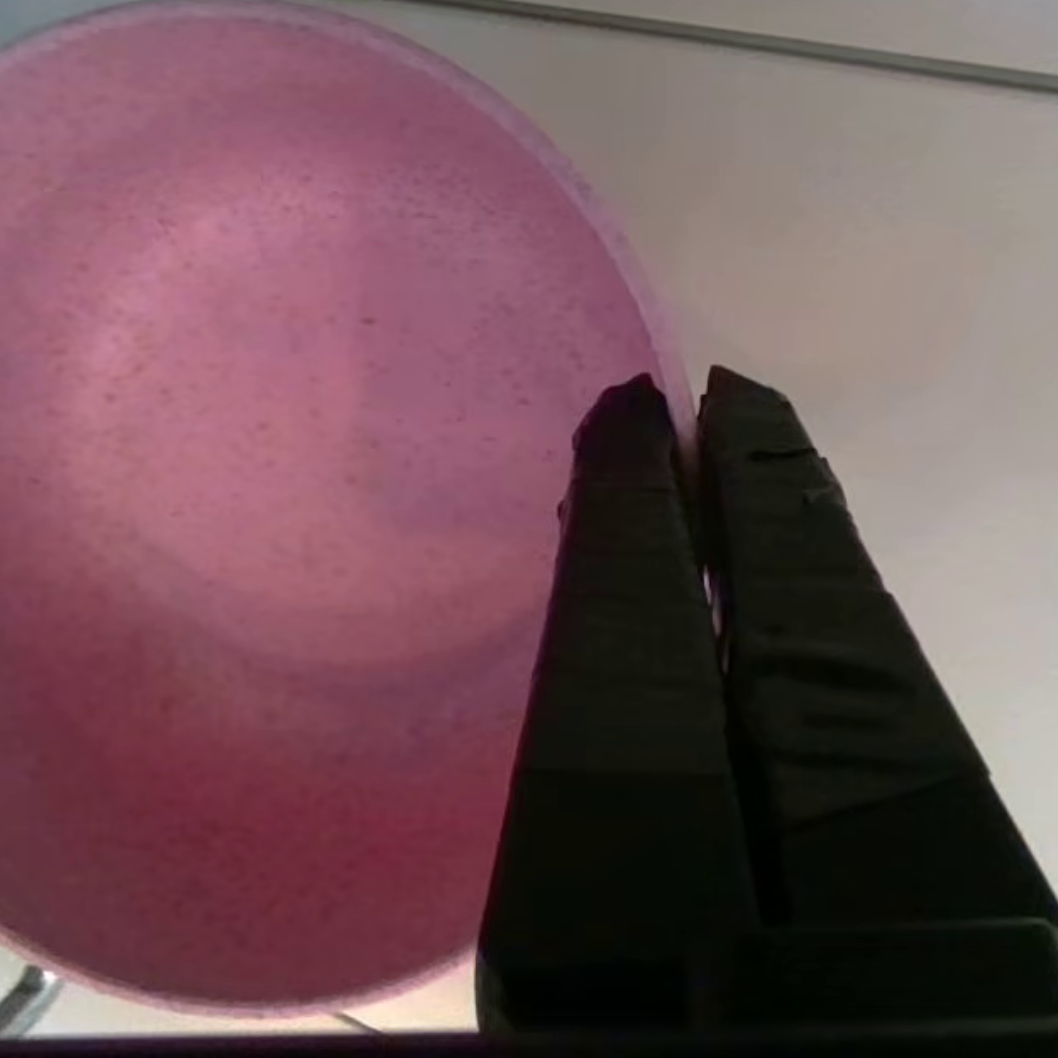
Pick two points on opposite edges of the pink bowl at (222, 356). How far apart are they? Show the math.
Physical size ≈ 13.4 cm
Edge pixels: (15, 950), (341, 18)
Size in the image = √((341 - 15)² + (950 - 18)²) = 987 px
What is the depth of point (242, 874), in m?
0.17
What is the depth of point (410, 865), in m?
0.17
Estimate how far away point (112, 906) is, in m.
0.16
